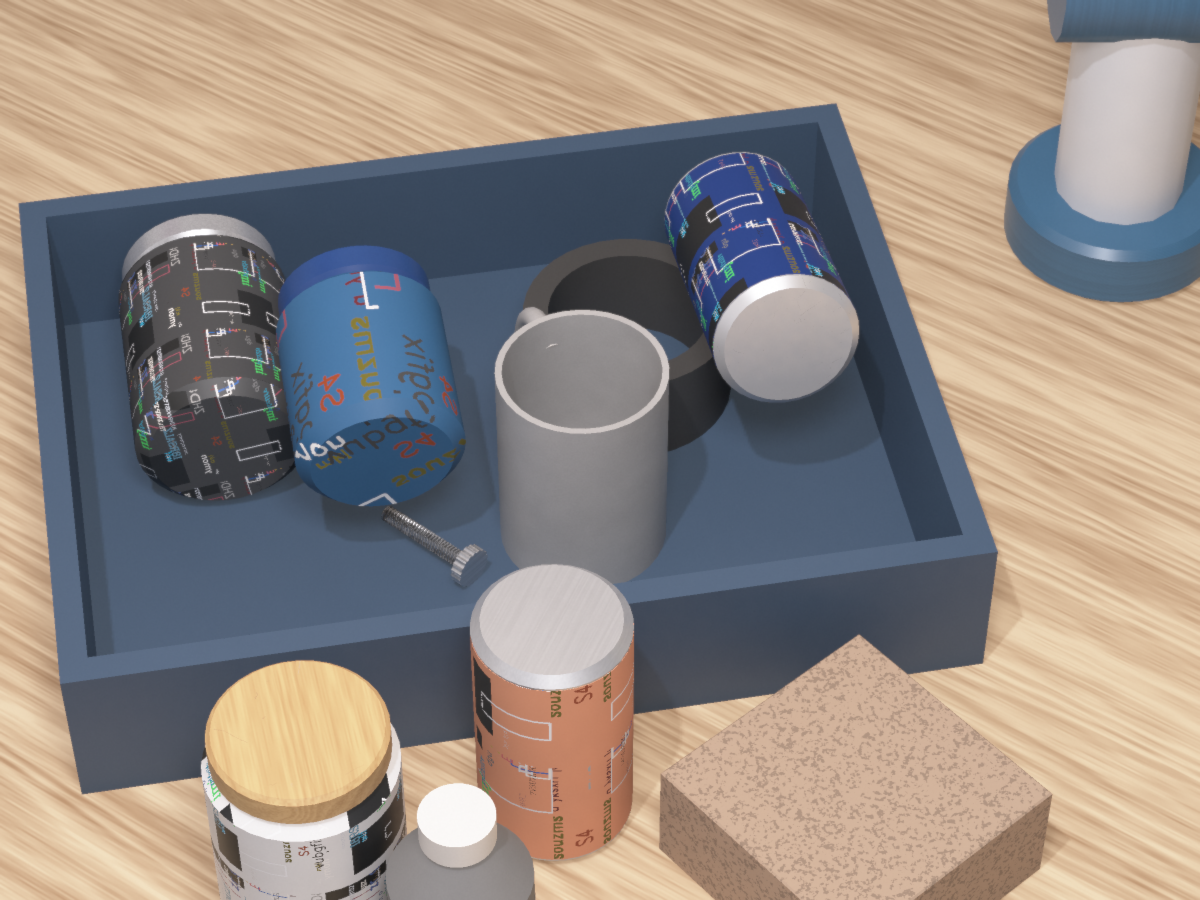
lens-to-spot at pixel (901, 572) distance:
4.5 feet
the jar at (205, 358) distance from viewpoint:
4.7 feet
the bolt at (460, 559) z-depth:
4.7 feet
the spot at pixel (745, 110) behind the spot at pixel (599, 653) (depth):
1.4 feet
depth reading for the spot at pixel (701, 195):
4.8 feet
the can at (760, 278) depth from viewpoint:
4.6 feet
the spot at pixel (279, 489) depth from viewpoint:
4.9 feet
